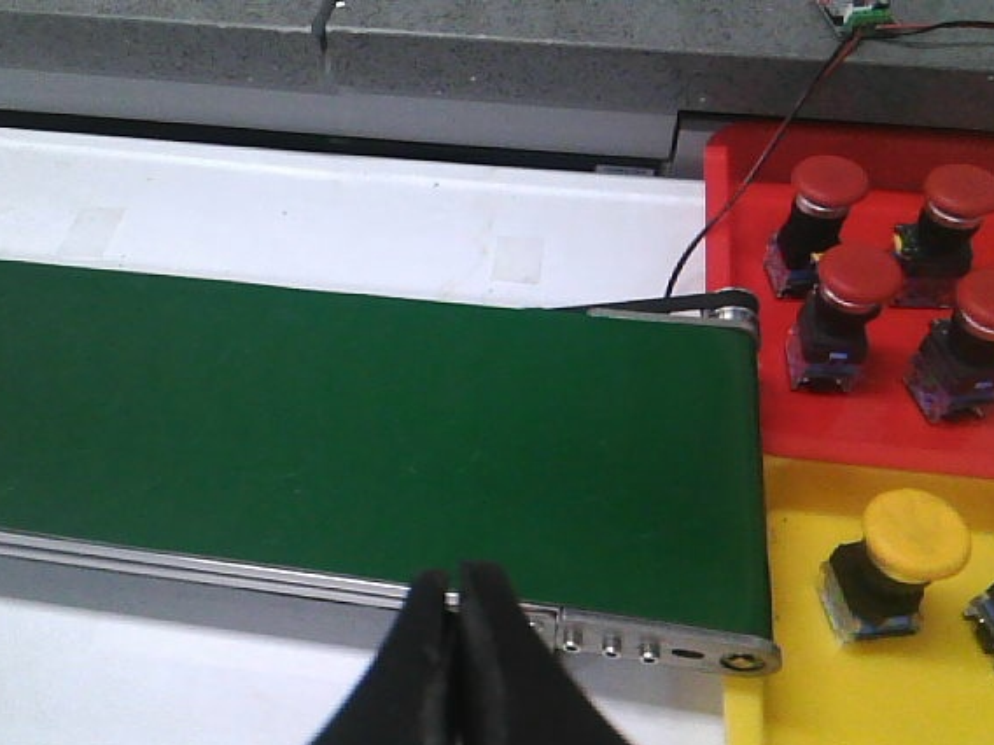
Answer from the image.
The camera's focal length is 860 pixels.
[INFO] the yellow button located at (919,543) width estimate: 3.7 cm.
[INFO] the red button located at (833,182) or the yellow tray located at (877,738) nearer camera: The yellow tray.
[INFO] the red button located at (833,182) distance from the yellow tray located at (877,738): 26.5 cm.
